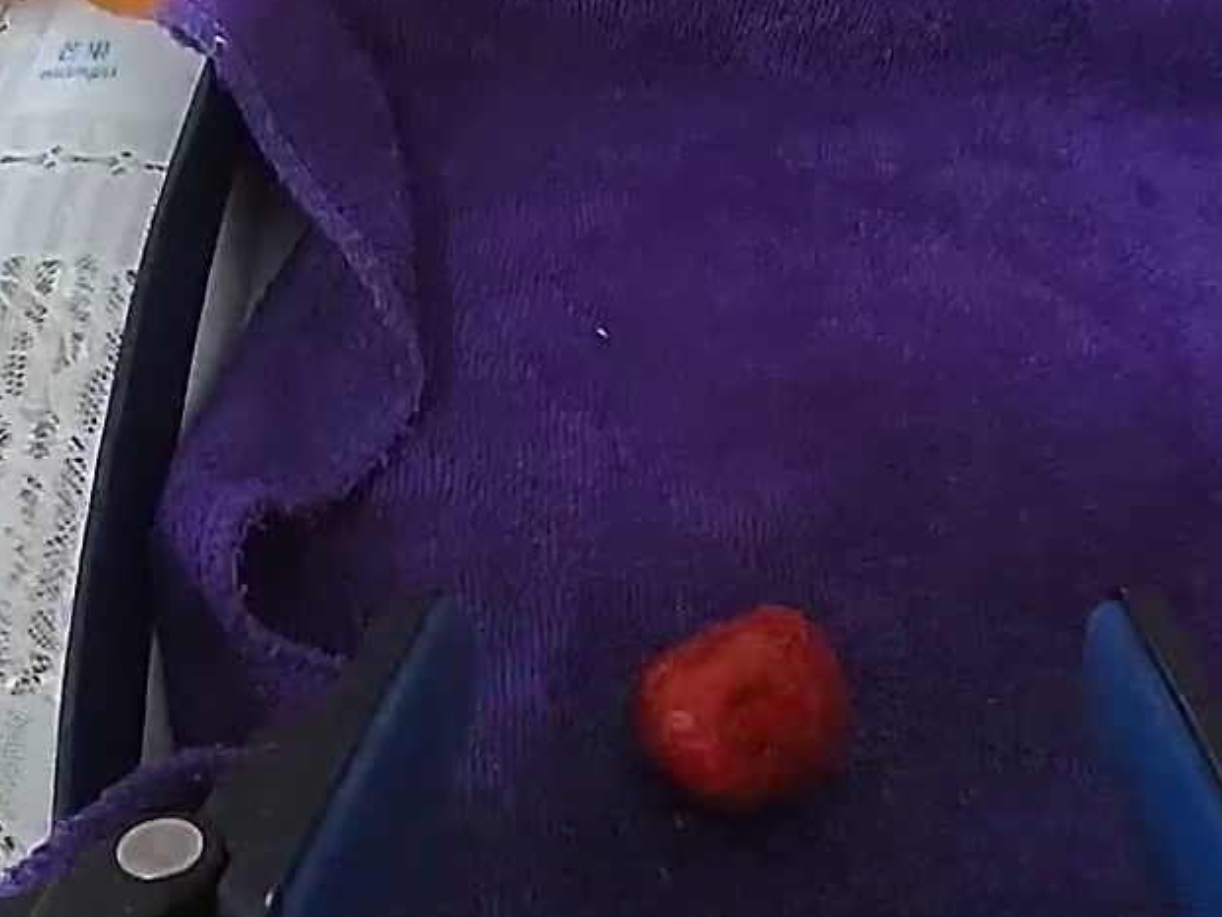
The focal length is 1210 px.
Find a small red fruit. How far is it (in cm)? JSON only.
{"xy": [738, 713], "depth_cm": 13.0}
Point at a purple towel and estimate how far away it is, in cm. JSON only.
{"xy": [923, 294], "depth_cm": 20.2}
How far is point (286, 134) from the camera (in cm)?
16.8
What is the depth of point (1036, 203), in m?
0.22
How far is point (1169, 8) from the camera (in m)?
0.23
